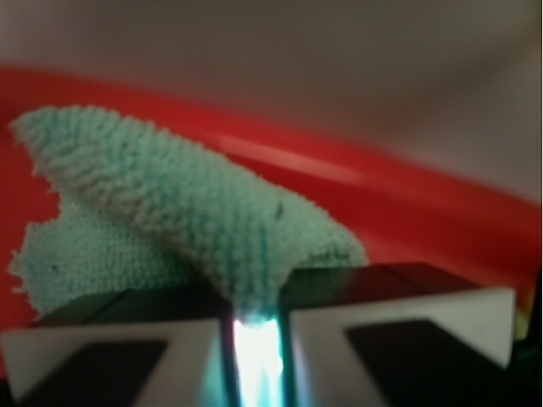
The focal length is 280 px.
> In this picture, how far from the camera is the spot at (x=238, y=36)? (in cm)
9
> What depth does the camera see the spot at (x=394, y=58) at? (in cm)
9
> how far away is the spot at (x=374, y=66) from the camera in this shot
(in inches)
4
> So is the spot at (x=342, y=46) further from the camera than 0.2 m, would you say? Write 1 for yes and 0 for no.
0
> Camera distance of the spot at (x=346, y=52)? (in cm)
9
